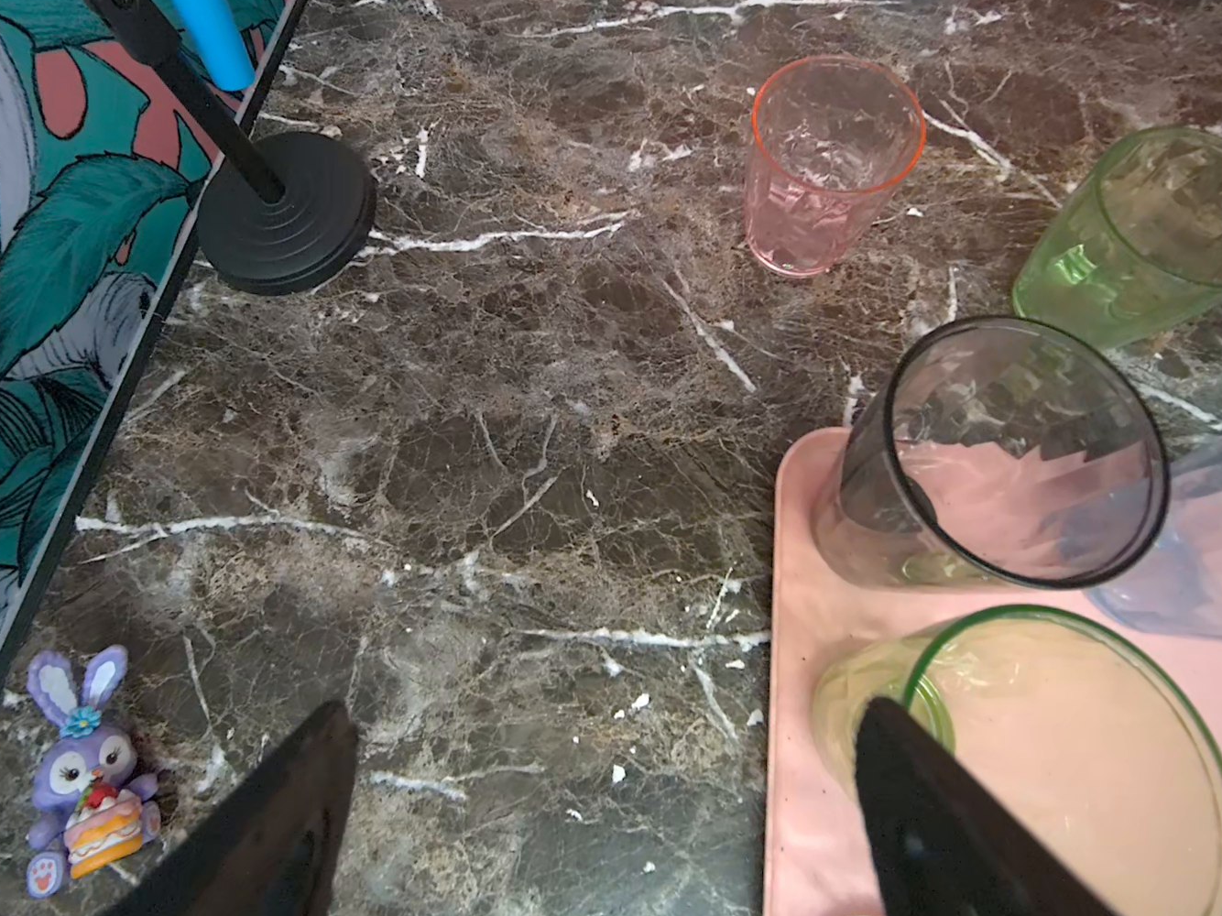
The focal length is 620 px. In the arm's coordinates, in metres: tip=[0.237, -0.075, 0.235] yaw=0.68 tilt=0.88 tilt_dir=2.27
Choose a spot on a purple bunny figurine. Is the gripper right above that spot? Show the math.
Purple bunny figurine: at (100, 812)
Spot straight below the gripper: (605, 693)
Offset right in the picture: about -0.215 m
Offset up in the picture: about -0.041 m
Picture right, in the arm's axes = (cos(yaw), sin(yaw)) = (cos(0.68), sin(0.68)) = (0.778, 0.629)
Picture up, in the arm's axes = (-sin(yaw), cos(yaw)) = (-0.629, 0.778)
Move = offset right * picture right + offset up * picture up = -0.215 * (0.778, 0.629) + (-0.041) * (-0.629, 0.778) = (-0.141, -0.167) m
New position = tip + move = (0.237, -0.075) + (-0.141, -0.167) = (0.096, -0.242) m
Length of the move = sqrt((-0.141)^2 + (-0.167)^2) = 0.219 m
Lined up (within 0.02 m)? 0.219 >= 0.02, so no
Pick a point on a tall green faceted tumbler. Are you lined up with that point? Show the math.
Tall green faceted tumbler: at (1175, 228)
Spot straight below the gripper: (605, 693)
Offset right in the picture: about 0.297 m
Offset up in the picture: about 0.201 m
Picture right, in the arm's axes = (cos(yaw), sin(yaw)) = (cos(0.68), sin(0.68)) = (0.778, 0.629)
Picture up, in the arm's axes = (-sin(yaw), cos(yaw)) = (-0.629, 0.778)
Move = offset right * picture right + offset up * picture up = 0.297 * (0.778, 0.629) + 0.201 * (-0.629, 0.778) = (0.105, 0.343) m
New position = tip + move = (0.237, -0.075) + (0.105, 0.343) = (0.342, 0.268) m
Length of the move = sqrt(0.105^2 + 0.343^2) = 0.359 m
Lined up (within 0.02 m)? 0.359 >= 0.02, so no
